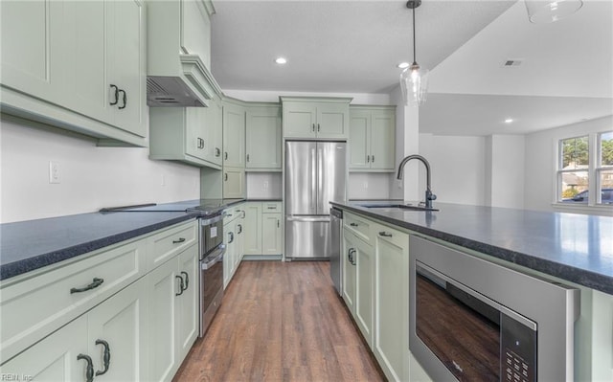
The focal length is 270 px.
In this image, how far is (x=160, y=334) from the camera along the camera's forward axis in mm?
1281

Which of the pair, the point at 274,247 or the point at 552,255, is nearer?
the point at 552,255

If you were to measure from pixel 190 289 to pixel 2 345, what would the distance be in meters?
1.16

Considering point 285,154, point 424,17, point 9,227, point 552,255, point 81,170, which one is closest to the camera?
point 552,255

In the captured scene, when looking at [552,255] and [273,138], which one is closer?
[552,255]

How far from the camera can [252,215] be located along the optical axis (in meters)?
4.08

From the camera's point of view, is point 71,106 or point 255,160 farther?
point 255,160

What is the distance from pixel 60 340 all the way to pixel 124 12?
157cm

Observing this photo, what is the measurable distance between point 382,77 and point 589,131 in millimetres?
5702

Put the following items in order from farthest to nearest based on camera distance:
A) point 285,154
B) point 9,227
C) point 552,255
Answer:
1. point 285,154
2. point 9,227
3. point 552,255

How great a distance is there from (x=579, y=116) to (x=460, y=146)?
7.99 feet

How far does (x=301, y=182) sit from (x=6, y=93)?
10.8 feet

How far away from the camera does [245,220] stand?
4.05 meters

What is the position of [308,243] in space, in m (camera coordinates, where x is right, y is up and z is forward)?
(0.04, -0.78, 4.03)

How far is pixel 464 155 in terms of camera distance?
7727 mm

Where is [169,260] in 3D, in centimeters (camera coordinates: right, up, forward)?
(-70, -35, 138)

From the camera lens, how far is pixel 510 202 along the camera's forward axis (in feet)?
25.2

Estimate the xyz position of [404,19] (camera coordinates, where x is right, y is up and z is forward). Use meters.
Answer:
(0.89, 1.56, 2.48)

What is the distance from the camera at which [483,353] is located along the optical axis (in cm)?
74

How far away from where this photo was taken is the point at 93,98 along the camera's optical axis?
121 centimetres

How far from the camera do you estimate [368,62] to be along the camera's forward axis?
3379 millimetres

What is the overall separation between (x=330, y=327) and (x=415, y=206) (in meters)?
1.16

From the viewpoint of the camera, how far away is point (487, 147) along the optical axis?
25.3 feet
